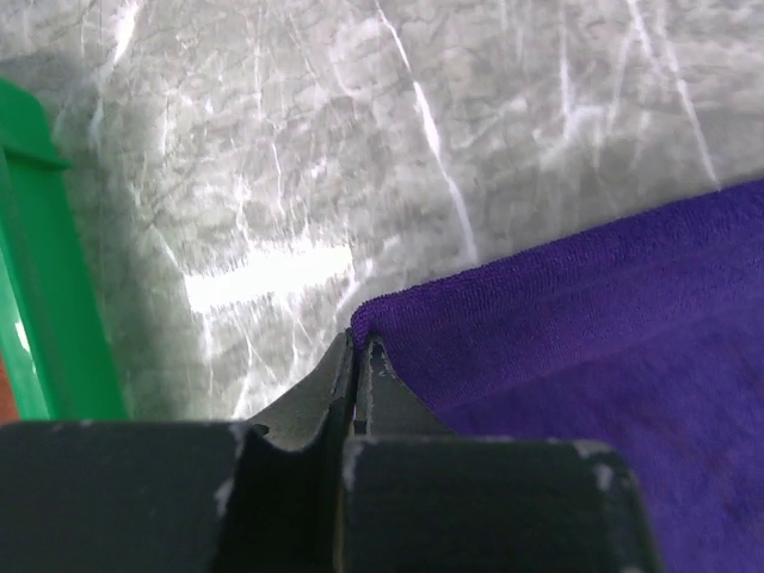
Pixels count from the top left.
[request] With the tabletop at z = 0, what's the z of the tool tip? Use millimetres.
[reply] The tips are 57 millimeters up.
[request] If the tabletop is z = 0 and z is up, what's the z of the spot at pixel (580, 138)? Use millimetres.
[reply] Its height is 0 millimeters.
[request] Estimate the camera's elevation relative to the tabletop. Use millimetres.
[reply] The camera is at 205 millimeters.
